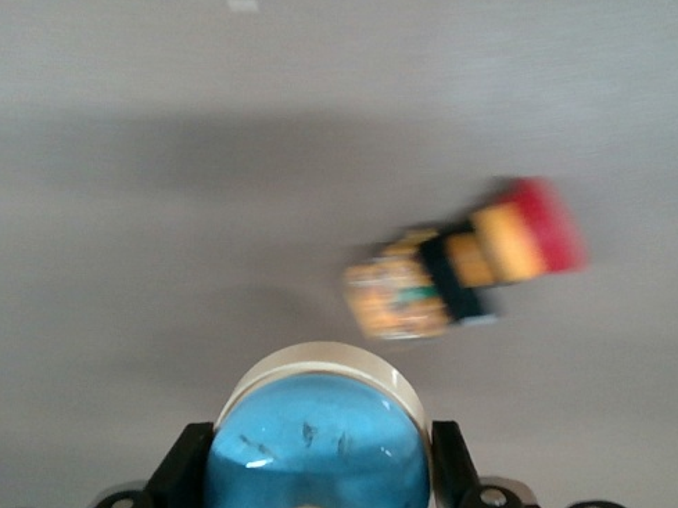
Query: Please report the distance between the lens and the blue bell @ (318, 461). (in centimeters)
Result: Close to 12.5 cm.
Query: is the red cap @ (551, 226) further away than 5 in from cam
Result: Yep.
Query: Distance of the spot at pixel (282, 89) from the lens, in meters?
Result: About 0.210 m.
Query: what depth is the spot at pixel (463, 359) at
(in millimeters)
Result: That's 230 mm.
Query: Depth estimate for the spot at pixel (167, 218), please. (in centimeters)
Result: Approximately 22.8 cm.
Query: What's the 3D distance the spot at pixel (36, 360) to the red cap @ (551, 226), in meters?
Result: approx 0.232 m
